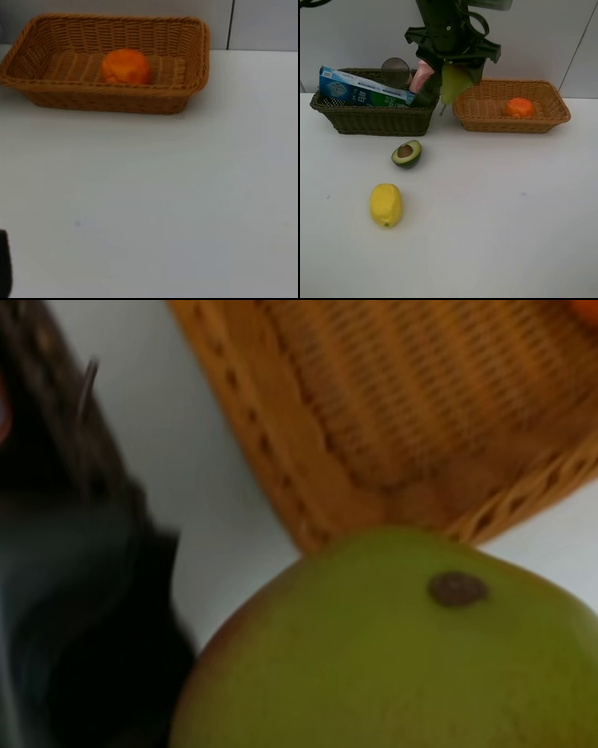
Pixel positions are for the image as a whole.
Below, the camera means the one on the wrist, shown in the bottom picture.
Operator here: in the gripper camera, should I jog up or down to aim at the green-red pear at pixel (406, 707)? up
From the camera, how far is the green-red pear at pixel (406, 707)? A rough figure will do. 84 mm
